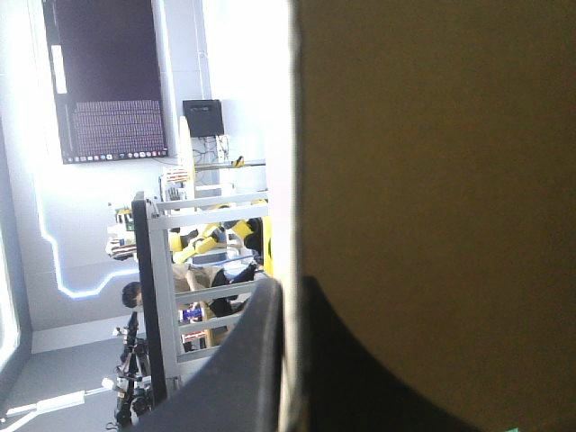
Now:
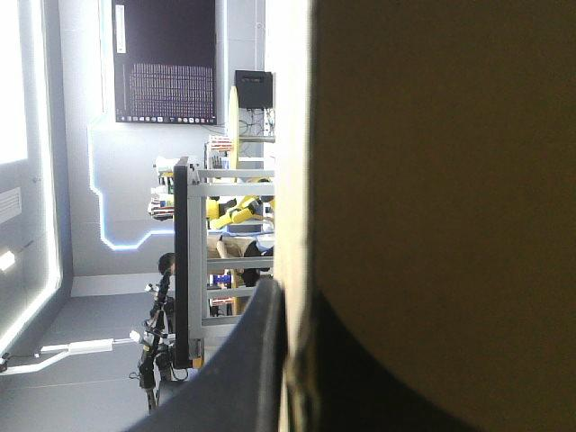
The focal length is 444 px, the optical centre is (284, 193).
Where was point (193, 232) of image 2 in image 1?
[158, 267]
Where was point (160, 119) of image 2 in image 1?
[110, 156]
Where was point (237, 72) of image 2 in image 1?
[184, 102]
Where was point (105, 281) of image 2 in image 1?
[68, 331]
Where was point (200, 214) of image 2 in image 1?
[163, 248]
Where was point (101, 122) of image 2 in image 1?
[47, 166]
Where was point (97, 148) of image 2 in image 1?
[46, 194]
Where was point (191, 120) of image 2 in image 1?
[142, 154]
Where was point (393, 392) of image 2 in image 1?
on the gripper
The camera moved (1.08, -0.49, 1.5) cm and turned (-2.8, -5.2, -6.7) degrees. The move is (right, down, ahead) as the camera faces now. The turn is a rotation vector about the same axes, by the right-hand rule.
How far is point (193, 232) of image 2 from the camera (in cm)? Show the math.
Same point in image 1: (158, 267)
Lens distortion: small
Without the rotation = (158, 267) rotated by (2.8, 5.2, 6.7) degrees = (195, 231)
Parallax in x = 195 - 193 = 2 px, too small to triangulate
Depth by eye ~ 242.2 cm
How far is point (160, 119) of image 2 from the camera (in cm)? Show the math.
Same point in image 1: (110, 156)
Lens distortion: small
Without the rotation = (110, 156) rotated by (2.8, 5.2, 6.7) degrees = (161, 118)
Parallax in x = 161 - 160 = 1 px, too small to triangulate
Depth by eye ~ 586.8 cm
